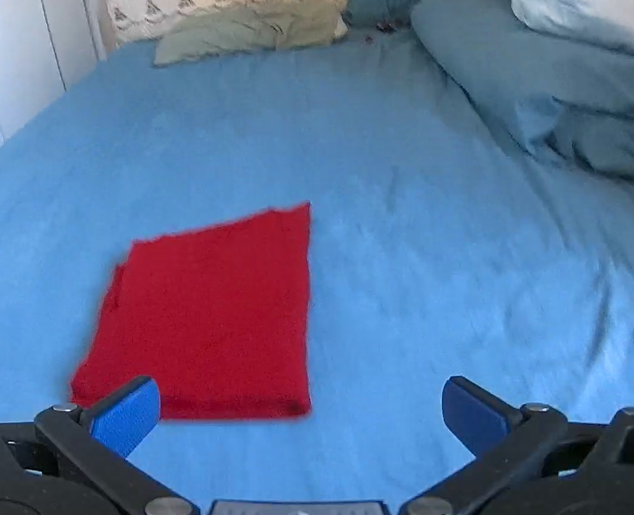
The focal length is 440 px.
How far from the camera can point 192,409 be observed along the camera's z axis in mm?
372

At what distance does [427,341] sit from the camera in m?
0.427

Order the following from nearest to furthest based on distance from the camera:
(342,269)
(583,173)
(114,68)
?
(342,269) < (583,173) < (114,68)

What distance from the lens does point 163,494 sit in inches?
2.30

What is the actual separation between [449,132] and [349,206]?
13.24 inches

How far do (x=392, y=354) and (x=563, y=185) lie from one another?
45.6cm

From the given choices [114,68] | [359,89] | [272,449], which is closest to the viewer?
[272,449]

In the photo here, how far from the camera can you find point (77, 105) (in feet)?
3.894

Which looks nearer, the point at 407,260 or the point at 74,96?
the point at 407,260

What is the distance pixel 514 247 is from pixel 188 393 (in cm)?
43.4

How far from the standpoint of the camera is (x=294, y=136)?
84.2 cm

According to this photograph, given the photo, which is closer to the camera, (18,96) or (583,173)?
(583,173)

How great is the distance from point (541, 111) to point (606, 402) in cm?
49.3

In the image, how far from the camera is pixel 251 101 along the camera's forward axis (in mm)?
1028

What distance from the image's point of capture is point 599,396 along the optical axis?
355 mm

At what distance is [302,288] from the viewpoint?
489 mm

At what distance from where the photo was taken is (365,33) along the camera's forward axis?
1452 mm

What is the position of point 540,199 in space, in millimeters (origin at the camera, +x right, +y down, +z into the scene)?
(345, -94, 618)

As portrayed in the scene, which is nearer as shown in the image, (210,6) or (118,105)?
(118,105)

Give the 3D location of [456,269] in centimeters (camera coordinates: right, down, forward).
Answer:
(16.7, 1.3, 51.1)

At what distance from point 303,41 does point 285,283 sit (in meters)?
1.115

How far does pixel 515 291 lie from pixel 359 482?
29.1cm

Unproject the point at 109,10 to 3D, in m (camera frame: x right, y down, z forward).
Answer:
(-0.886, -1.102, 1.555)
